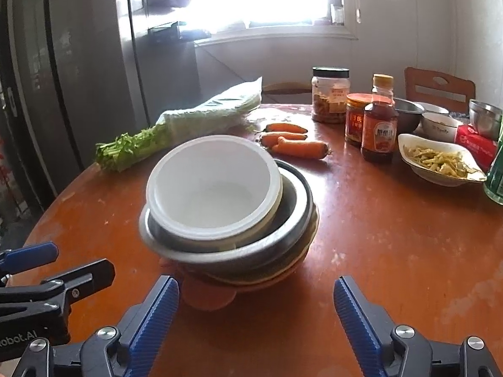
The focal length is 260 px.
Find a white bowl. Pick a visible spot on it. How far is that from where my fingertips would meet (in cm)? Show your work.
Where the fingertips would meet: pixel (260, 282), depth ≈ 12.9 cm
White bowl: pixel (212, 189), depth ≈ 24.9 cm
Ahead = object depth - fingertip depth = 24.9 - 12.9 = 12.0 cm
Right of the fingertips ≈ -4.6 cm
Down from the fingertips ≈ -5.7 cm
Distance = √(ahead² + right² + down²) = √(12.0² + (-4.6)² + (-5.7)²) = 14.1 cm
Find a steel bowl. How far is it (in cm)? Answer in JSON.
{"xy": [410, 112], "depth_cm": 48.8}
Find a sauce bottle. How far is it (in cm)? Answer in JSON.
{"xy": [379, 127], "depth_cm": 38.2}
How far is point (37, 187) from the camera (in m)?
1.260
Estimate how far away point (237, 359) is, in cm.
17.6
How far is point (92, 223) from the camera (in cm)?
33.2
